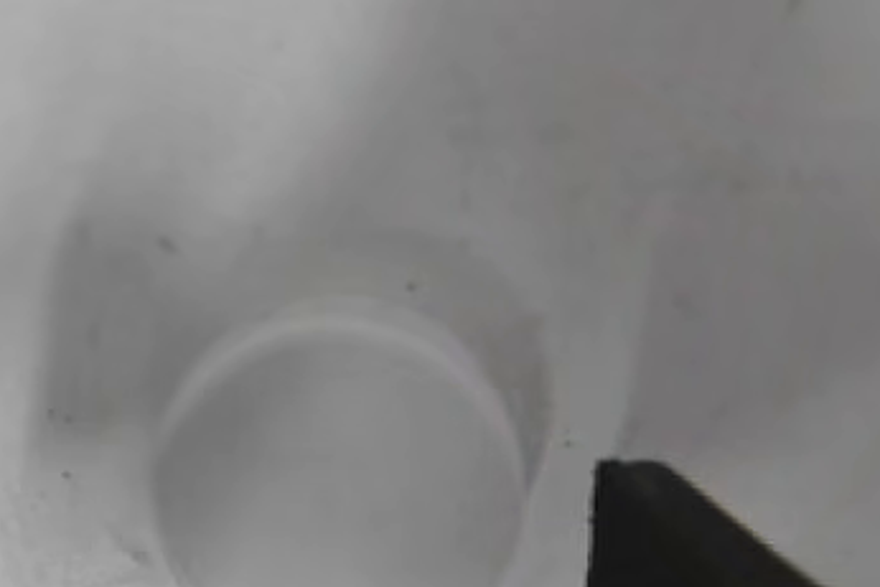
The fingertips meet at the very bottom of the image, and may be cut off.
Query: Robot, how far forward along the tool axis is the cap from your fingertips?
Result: 1.6 cm
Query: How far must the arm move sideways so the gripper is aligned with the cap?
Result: 0.7 cm right
